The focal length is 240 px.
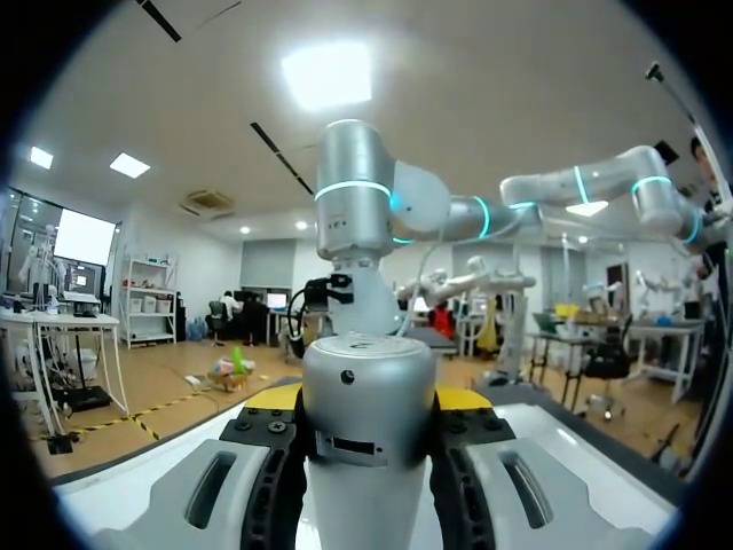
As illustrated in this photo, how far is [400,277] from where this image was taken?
4863 mm

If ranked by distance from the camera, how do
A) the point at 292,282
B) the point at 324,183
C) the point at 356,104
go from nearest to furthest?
the point at 324,183, the point at 356,104, the point at 292,282

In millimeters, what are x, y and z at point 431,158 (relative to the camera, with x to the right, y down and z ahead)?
(688, -1447, 2502)

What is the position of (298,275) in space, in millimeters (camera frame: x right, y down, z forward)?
(-1536, -158, 4911)

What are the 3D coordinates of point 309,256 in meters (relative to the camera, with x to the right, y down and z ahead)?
(-1.302, -0.567, 4.956)

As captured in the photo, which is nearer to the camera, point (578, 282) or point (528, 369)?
point (528, 369)

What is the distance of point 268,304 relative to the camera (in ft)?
15.483

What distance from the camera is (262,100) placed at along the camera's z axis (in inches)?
59.44

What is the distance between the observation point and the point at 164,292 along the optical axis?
330.3 centimetres

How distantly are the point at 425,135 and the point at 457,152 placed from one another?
18.53 inches

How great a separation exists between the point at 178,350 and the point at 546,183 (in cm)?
462.3

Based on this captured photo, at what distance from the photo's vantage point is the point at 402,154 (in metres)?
2.456

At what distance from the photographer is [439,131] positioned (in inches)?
78.82

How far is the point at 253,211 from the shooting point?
3954mm

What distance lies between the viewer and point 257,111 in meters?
1.642

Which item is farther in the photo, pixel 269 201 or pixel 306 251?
pixel 306 251

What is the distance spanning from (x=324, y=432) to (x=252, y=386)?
2758 millimetres

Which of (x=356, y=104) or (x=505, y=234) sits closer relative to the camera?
(x=505, y=234)

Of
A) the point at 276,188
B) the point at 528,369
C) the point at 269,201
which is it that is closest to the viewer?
the point at 528,369

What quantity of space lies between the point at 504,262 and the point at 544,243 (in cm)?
108.3

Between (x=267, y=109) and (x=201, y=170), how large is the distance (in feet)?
5.045

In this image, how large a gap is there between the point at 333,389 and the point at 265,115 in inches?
98.31

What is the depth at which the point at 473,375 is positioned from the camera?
2.971 metres
